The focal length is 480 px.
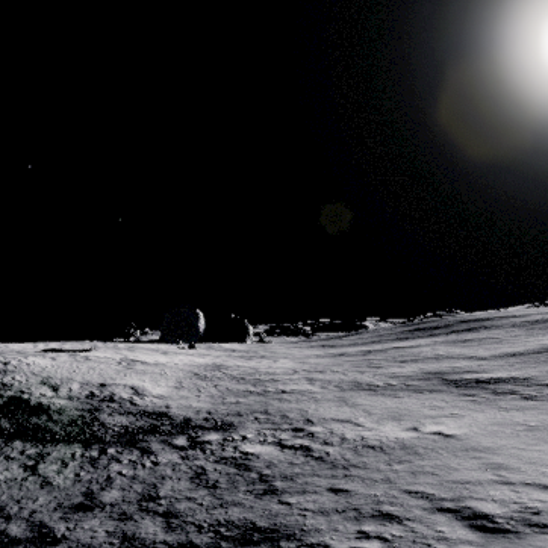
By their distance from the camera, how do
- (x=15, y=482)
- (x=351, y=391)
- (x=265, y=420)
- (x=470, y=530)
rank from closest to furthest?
(x=470, y=530)
(x=15, y=482)
(x=265, y=420)
(x=351, y=391)

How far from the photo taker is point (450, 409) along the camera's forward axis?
21.2 metres

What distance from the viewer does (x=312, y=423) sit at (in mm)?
21250

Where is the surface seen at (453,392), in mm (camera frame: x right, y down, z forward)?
(9177, 6217, 25008)

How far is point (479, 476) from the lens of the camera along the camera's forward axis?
12082 mm

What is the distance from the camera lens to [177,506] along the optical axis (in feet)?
42.6

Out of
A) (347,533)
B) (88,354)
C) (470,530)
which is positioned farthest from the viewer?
(88,354)

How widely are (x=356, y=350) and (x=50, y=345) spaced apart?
43.0 metres

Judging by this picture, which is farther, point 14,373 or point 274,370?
point 274,370

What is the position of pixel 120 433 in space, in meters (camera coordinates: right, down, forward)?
(-7.39, 7.78, 23.27)

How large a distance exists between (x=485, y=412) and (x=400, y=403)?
4.43 meters

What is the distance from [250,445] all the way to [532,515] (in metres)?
11.0

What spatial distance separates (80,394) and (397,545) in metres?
28.6

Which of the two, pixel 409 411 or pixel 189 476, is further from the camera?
pixel 409 411

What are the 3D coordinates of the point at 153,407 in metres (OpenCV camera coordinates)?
(-7.14, 8.07, 28.70)

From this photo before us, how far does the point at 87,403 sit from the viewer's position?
30358 millimetres

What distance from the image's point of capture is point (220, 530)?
1090 centimetres

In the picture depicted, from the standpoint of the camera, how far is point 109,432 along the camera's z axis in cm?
2373

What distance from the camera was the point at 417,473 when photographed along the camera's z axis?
13011 millimetres

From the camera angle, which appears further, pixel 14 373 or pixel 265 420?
pixel 14 373

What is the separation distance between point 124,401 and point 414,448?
20545 millimetres

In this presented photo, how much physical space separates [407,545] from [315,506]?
122 inches

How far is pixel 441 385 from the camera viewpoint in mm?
27561
